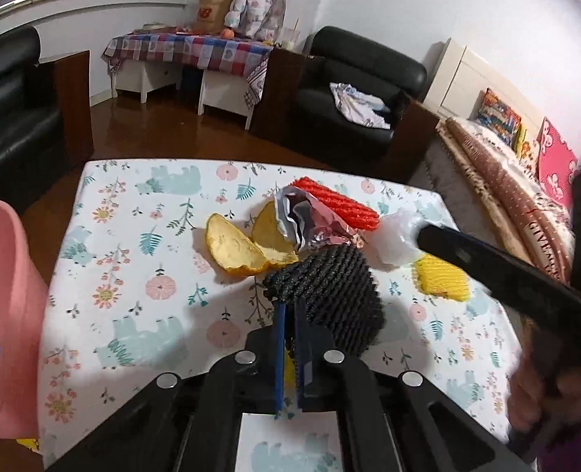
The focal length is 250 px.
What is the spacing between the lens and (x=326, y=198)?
0.698 feet

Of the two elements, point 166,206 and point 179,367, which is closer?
point 179,367

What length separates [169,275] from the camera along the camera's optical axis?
0.17 metres

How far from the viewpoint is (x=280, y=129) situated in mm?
1294

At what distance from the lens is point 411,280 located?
24.5cm

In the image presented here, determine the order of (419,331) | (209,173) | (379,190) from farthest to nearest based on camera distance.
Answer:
(379,190) > (209,173) > (419,331)

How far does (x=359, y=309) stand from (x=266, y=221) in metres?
0.10

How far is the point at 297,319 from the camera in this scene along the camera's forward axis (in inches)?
4.19

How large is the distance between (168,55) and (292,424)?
1.76 metres

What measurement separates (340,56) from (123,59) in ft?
5.05

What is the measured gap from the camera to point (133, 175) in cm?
21.7

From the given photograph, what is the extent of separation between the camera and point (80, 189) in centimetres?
18.7

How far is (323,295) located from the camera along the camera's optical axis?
15.1 centimetres

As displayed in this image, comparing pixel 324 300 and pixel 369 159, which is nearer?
pixel 324 300

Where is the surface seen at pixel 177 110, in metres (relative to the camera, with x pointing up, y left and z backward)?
(0.844, 0.750, -1.429)

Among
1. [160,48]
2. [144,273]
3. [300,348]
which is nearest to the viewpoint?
[300,348]

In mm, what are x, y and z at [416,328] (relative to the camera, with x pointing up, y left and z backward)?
(-86, -118, -204)

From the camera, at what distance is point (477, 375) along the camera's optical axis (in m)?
0.18

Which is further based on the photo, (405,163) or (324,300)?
(405,163)

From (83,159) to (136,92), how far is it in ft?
3.46

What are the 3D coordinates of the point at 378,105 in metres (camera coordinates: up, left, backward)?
(0.757, -0.510, -1.264)

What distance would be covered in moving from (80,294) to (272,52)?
1.31 meters

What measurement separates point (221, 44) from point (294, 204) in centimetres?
139.0
